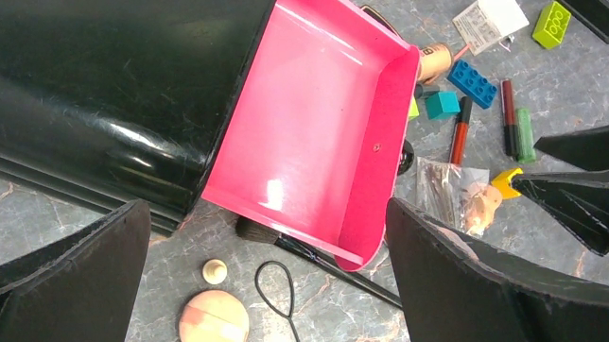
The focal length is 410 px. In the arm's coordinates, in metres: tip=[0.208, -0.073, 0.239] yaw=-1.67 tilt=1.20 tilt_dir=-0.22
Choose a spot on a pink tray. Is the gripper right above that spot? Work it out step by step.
Pink tray: at (302, 176)
Spot straight below the gripper: (193, 252)
Error right in the image: about 0.059 m
Error up in the image: about 0.045 m
Image right, in the arm's axes = (cos(yaw), sin(yaw)) = (cos(-1.67), sin(-1.67)) = (-0.099, -0.995)
Image up, in the arm's axes = (-sin(yaw), cos(yaw)) = (0.995, -0.099)
Move = error right * image right + error up * image up = 0.059 * (-0.099, -0.995) + 0.045 * (0.995, -0.099) = (0.039, -0.063) m
Goal = tip + move = (0.208, -0.073) + (0.039, -0.063) = (0.247, -0.136) m
Distance to move = sqrt(0.039^2 + (-0.063)^2) = 0.074 m
Lined up (within 0.02 m)? 0.074 >= 0.02, so no
